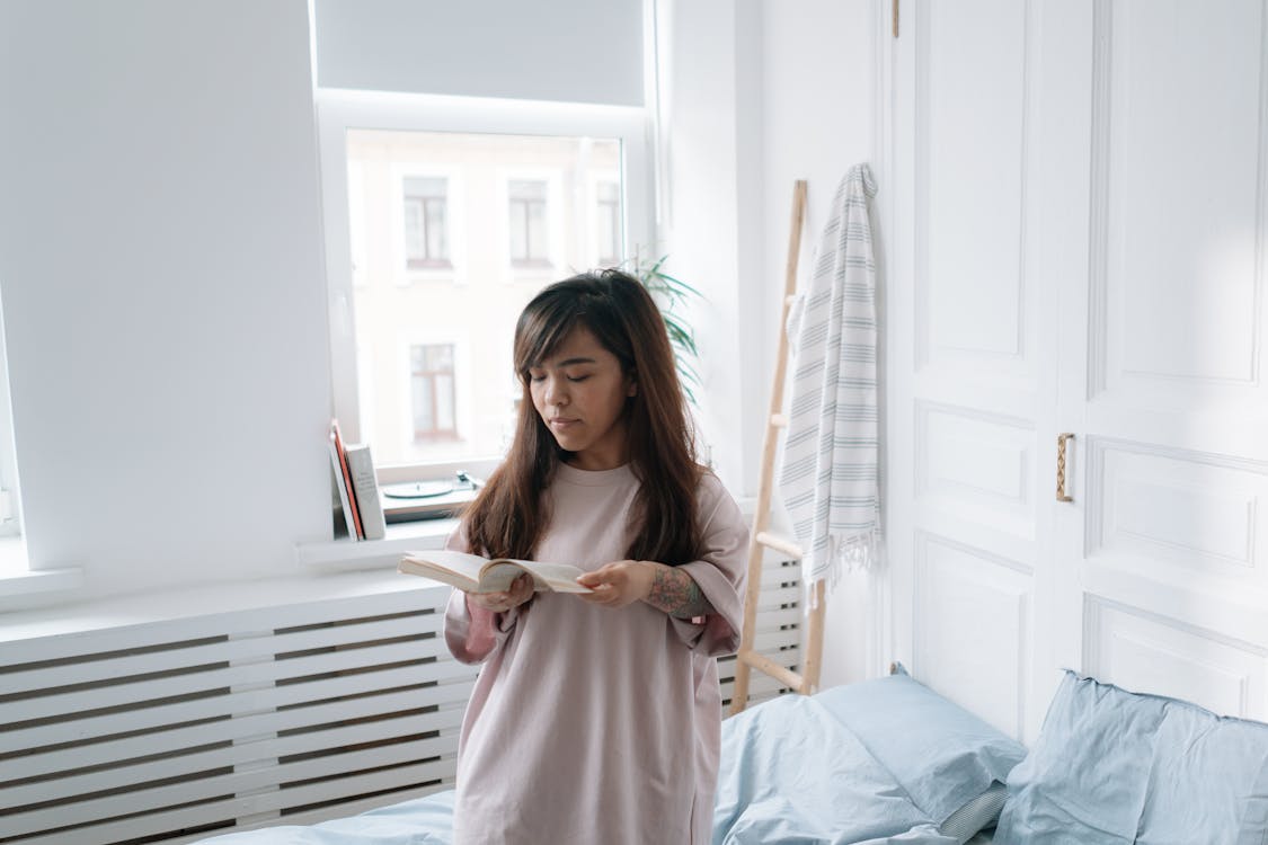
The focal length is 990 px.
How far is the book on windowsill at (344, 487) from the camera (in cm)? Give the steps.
Endpoints: (331, 422), (357, 541)
Actual span ≈ 30.6 cm
Span in pixels = sqrt((357 - 331)^2 + (541 - 422)^2) = 122 px
Depth = focal length * actual span / span in pixels = 990 * 30.6 / 122 = 248.3 cm
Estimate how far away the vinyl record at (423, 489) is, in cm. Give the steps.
Endpoints: (382, 493), (455, 488)
Actual span ≈ 20.4 cm
Span in pixels = sqrt((455 - 382)^2 + (493 - 488)^2) = 73 px
Depth = focal length * actual span / span in pixels = 990 * 20.4 / 73 = 276.7 cm
